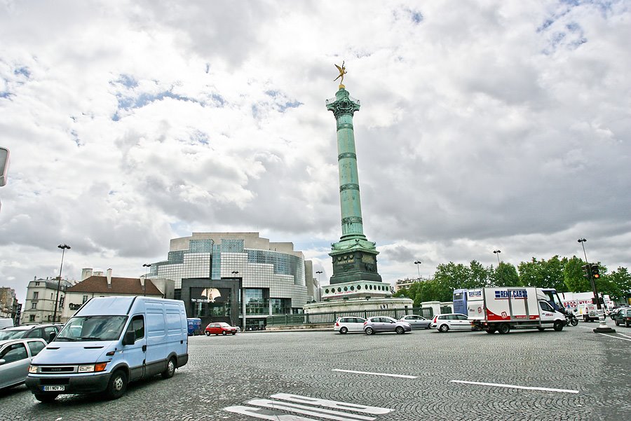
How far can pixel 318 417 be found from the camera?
650 cm

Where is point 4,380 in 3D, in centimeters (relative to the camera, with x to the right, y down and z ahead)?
(-729, 398, 965)

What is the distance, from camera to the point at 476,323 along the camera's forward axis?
87.4ft

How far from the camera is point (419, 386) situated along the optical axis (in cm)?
870

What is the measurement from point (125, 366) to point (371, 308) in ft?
144

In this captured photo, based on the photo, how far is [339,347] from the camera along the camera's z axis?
1875cm

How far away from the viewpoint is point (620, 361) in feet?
36.5

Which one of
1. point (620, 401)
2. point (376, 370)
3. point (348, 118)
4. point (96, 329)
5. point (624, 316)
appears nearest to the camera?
point (620, 401)

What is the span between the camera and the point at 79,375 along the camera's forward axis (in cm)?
809

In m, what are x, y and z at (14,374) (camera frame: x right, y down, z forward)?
(-7.34, 4.00, 10.03)

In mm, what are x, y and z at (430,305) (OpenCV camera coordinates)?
(13116, 10764, 46812)

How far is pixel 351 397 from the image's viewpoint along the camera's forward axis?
7840 millimetres

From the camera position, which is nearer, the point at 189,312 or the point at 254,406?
the point at 254,406

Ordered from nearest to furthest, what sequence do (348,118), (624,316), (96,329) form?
(96,329) → (624,316) → (348,118)

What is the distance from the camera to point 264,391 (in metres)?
8.64

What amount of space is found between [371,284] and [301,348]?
1461 inches

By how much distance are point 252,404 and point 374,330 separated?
24006 mm

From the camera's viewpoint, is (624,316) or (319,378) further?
(624,316)

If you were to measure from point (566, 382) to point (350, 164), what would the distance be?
54.5 meters

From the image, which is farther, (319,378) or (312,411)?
(319,378)

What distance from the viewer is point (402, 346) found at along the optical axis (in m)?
18.3

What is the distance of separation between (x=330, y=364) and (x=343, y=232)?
1883 inches

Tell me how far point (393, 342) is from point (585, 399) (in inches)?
572
